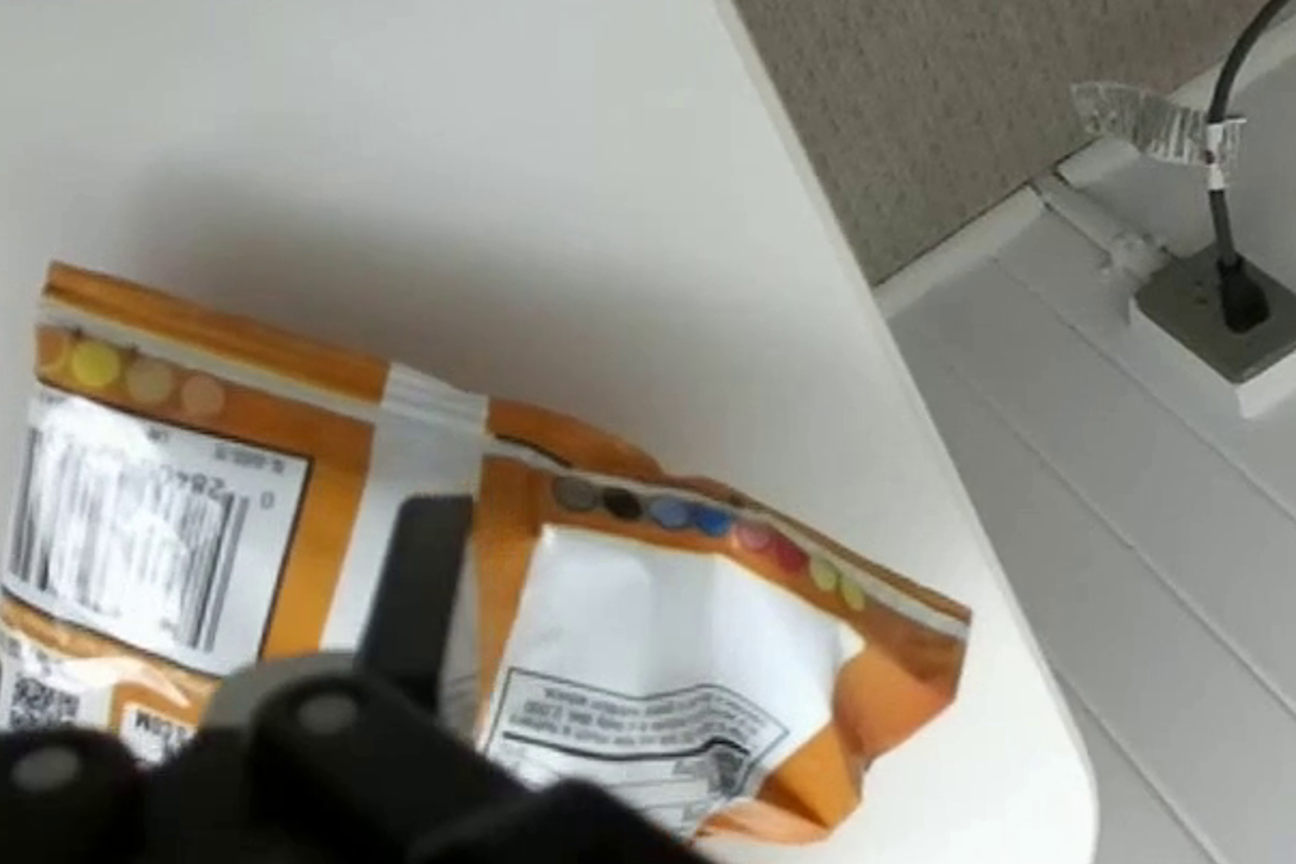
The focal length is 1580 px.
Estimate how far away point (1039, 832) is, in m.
0.317
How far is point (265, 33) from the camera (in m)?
0.189
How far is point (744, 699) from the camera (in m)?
0.213
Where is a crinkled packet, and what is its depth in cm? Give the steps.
Pixel: (693, 658)
Opposite edges: (21, 493), (942, 706)
Size in the image = sqrt((942 - 21)**2 + (706 - 493)**2) = 945 px
Real size ~ 12.9 cm
Distance from the camera = focal length * real size / size in the image = 1580 * 12.9 / 945 = 21.6 cm
